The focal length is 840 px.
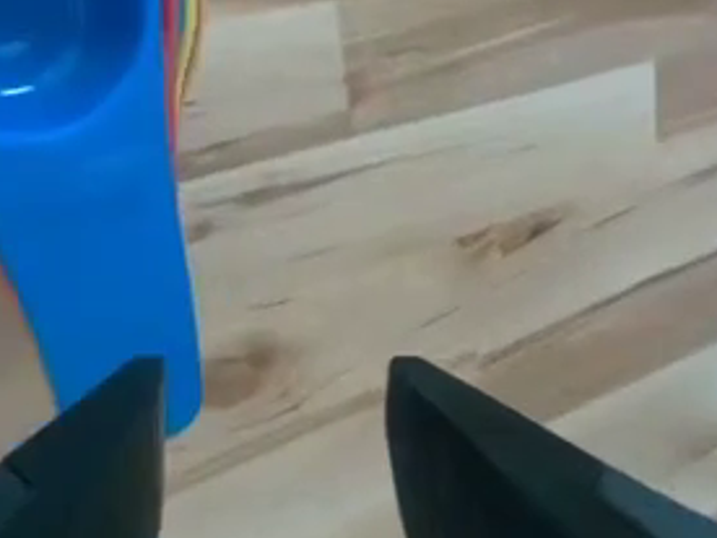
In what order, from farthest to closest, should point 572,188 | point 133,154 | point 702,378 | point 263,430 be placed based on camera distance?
point 702,378
point 572,188
point 263,430
point 133,154

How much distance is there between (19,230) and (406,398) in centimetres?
8.6

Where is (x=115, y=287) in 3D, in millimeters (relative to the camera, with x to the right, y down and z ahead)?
(-49, 4, 165)

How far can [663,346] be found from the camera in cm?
39.4

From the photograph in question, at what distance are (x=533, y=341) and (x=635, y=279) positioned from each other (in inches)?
2.30

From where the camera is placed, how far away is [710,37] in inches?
14.52

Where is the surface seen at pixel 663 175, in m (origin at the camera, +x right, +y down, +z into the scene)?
(0.122, -0.039, 0.370)

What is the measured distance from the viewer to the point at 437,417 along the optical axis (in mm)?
90

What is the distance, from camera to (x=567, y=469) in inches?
3.13

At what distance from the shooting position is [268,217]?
26.4cm

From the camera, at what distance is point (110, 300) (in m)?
0.165

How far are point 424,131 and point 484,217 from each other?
0.043 m

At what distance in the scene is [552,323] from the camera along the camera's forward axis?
34.9cm

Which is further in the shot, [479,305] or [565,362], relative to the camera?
[565,362]

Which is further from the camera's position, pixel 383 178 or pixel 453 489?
pixel 383 178

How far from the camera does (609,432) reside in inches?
15.10

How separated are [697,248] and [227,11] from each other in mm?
245

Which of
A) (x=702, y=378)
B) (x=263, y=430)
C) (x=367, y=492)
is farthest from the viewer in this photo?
(x=702, y=378)

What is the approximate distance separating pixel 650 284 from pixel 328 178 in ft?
0.561

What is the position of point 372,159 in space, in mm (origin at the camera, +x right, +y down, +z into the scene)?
(4, -36, 283)

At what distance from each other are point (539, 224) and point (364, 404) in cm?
9.7

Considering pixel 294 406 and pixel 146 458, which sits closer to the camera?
pixel 146 458

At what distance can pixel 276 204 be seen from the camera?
0.265 metres
